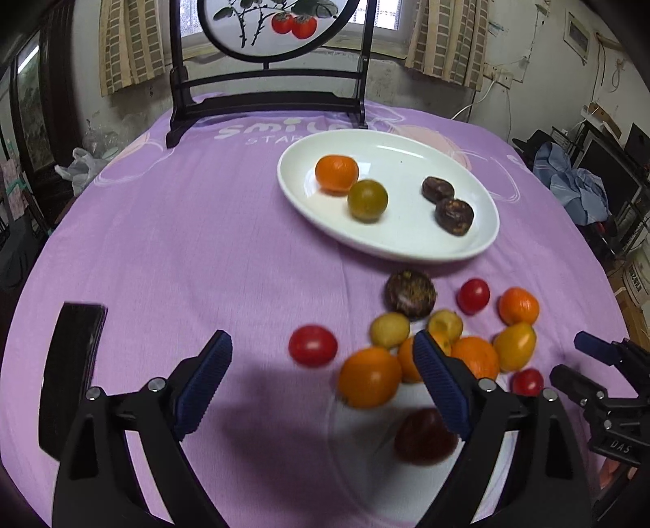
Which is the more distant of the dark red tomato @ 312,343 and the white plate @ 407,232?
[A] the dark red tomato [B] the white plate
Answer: [B] the white plate
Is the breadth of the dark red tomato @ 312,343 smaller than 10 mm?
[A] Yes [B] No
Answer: [B] No
